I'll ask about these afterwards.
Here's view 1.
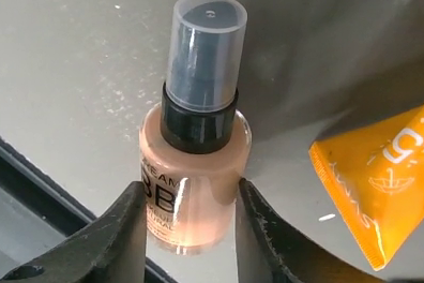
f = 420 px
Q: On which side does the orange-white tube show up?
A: Right.
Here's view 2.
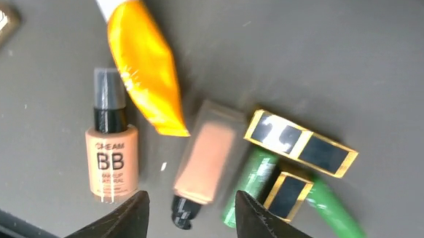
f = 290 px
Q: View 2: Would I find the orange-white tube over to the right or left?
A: Left.
